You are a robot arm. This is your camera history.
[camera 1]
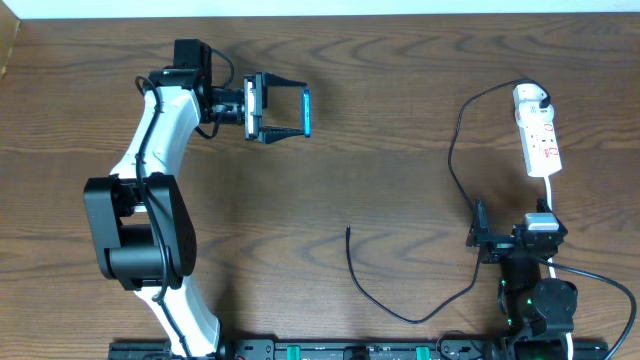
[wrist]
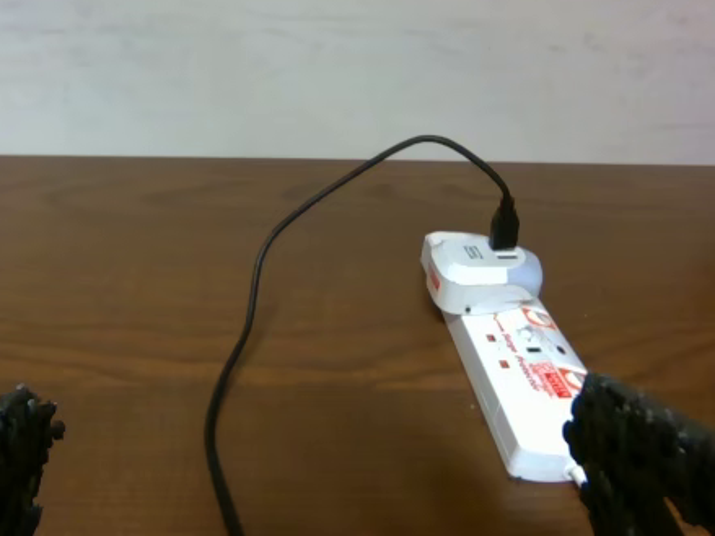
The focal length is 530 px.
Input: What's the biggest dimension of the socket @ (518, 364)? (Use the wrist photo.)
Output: 101 mm
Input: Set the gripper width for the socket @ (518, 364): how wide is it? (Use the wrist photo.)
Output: 63 mm
